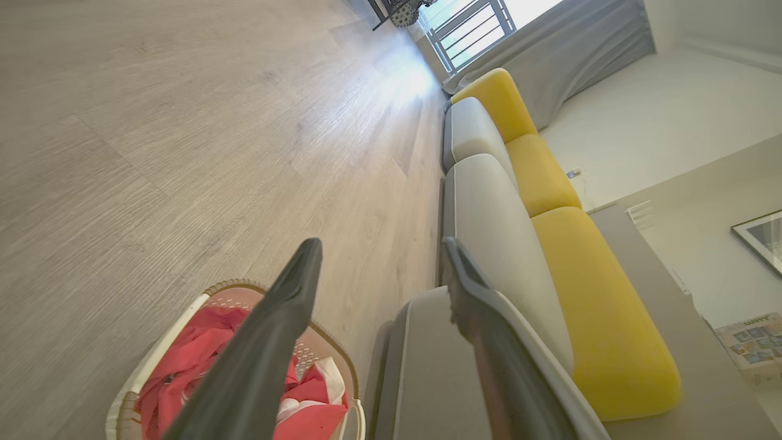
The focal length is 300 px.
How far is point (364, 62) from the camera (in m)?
1.663
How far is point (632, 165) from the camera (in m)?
2.224
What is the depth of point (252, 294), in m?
0.425
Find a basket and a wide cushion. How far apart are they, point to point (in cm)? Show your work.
Basket: pixel (316, 344), depth ≈ 48.4 cm
Wide cushion: pixel (625, 373), depth ≈ 107.6 cm
Gap across the image ≈ 109.0 cm
Depth gap = 107.6 - 48.4 = 59.2 cm
Distance = sqrt(gap across the image^2 + depth gap^2) = sqrt(109.0^2 + 59.2^2) = 124.0 cm
